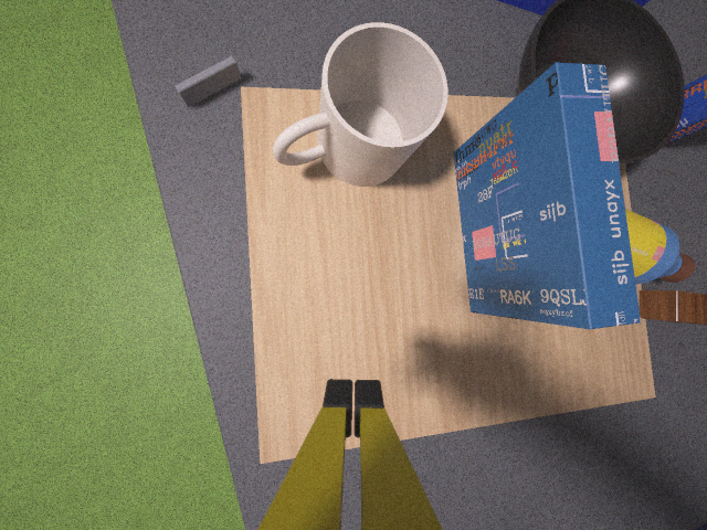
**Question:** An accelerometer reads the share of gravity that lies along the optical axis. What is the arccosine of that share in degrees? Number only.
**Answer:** 11

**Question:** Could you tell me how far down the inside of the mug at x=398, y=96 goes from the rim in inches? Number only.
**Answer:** 3.2

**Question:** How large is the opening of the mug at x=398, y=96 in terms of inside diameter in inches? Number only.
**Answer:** 3.2

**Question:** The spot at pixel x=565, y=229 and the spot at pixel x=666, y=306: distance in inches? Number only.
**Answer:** 9.1

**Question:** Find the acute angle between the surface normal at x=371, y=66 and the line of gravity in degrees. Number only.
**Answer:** 89

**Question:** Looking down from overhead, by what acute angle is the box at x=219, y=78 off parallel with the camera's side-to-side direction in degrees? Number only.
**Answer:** 36

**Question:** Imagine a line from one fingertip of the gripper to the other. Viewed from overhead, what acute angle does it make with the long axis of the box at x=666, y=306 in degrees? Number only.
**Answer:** 5

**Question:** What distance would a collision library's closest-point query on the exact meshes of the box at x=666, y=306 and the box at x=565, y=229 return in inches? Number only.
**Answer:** 6.4

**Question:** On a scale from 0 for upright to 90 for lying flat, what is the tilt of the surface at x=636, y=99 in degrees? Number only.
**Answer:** 38

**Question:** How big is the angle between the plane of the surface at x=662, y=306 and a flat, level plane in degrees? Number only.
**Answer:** 90

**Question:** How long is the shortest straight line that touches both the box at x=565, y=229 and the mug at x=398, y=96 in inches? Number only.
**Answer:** 2.0

